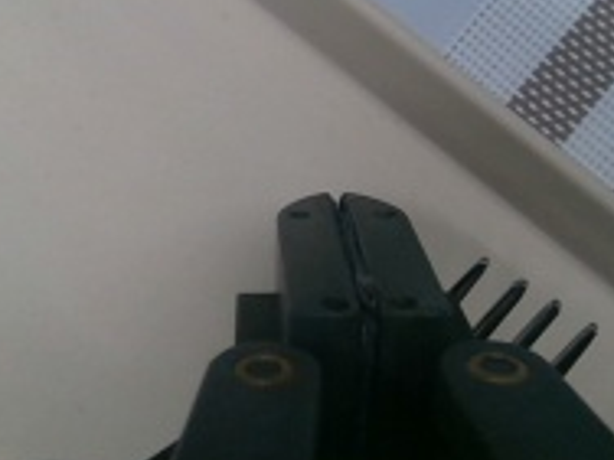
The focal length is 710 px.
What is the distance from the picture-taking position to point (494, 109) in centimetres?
10.9

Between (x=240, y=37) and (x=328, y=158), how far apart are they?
0.086 ft

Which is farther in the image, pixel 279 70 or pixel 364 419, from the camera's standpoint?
pixel 279 70

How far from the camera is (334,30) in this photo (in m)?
0.116

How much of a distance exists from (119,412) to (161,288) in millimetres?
21

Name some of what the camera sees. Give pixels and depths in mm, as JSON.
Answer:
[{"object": "fork", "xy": [540, 327], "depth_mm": 116}]

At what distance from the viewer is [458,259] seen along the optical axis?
4.65 inches

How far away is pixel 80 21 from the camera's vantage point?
0.400ft

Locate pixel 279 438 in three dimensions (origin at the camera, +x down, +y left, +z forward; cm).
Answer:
(1.7, 0.2, 5.9)

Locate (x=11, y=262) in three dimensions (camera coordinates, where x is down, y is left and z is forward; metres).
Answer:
(0.006, 0.050, 0.118)

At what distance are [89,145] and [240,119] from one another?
26mm

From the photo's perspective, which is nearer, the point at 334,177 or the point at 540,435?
the point at 540,435

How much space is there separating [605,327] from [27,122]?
0.102 m

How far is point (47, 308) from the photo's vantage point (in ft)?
0.385

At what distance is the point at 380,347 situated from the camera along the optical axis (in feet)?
0.240

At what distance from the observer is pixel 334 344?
0.073 metres

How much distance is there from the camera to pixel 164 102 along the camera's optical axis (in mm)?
121
